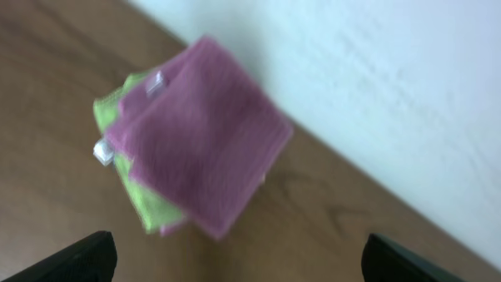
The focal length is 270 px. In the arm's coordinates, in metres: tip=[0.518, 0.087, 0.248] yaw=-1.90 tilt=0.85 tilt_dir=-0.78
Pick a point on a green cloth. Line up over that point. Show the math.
Green cloth: at (149, 205)
Where the gripper would land: (136, 233)
Gap right in the picture ≈ 0.002 m
Gap up in the picture ≈ 0.029 m
Picture right, in the arm's axes = (cos(yaw), sin(yaw)) = (cos(-1.90), sin(-1.90)) = (-0.323, -0.946)
Picture up, in the arm's axes = (-sin(yaw), cos(yaw)) = (0.946, -0.323)
Move = gap right · picture right + gap up · picture up = 0.002 · (-0.323, -0.946) + 0.029 · (0.946, -0.323) = (0.027, -0.011) m
New position = tip + move = (0.518, 0.087) + (0.027, -0.011) = (0.545, 0.076) m
Distance to move = √(0.027² + (-0.011)²) = 0.029 m
Lined up already (within 0.02 m)? 0.029 ≥ 0.02, so no
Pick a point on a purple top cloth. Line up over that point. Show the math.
Purple top cloth: at (197, 138)
Where the gripper would land: (136, 233)
Gap right in the picture ≈ 0.030 m
Gap up in the picture ≈ 0.088 m
Picture right, in the arm's axes = (cos(yaw), sin(yaw)) = (cos(-1.90), sin(-1.90)) = (-0.323, -0.946)
Picture up, in the arm's axes = (-sin(yaw), cos(yaw)) = (0.946, -0.323)
Move = gap right · picture right + gap up · picture up = 0.030 · (-0.323, -0.946) + 0.088 · (0.946, -0.323) = (0.074, -0.057) m
New position = tip + move = (0.518, 0.087) + (0.074, -0.057) = (0.592, 0.030) m
Distance to move = √(0.074² + (-0.057)²) = 0.093 m
Lined up already (within 0.02 m)? 0.093 ≥ 0.02, so no
